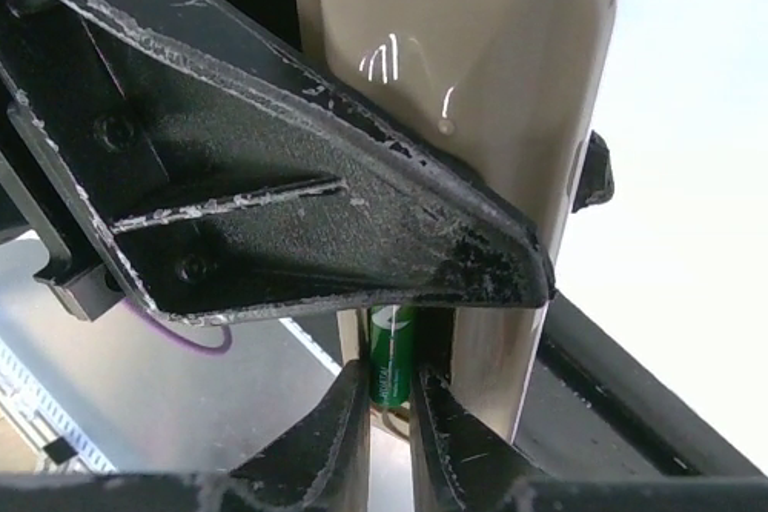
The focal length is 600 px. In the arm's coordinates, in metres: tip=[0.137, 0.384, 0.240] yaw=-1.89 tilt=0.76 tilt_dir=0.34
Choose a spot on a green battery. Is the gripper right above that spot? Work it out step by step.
Green battery: pixel (390, 322)
Where the gripper would land: (596, 225)
Offset right in the image ≈ 0.008 m (measured parallel to the ground, though from here the point appears left of the landing spot)
Offset up in the image ≈ 0.017 m (measured parallel to the ground, though from here the point appears below the landing spot)
Image right, in the arm's axes = (cos(yaw), sin(yaw)) = (cos(-1.89), sin(-1.89)) = (-0.314, -0.949)
Image up, in the arm's axes = (-sin(yaw), cos(yaw)) = (0.949, -0.314)
Move = offset right * image right + offset up * image up = 0.008 * (-0.314, -0.949) + 0.017 * (0.949, -0.314) = (0.014, -0.013) m
Target = tip + move = (0.137, 0.384) + (0.014, -0.013) = (0.151, 0.371) m
Distance to move = sqrt(0.014^2 + (-0.013)^2) = 0.019 m
Lined up (within 0.02 m)? 0.019 < 0.02, so yes
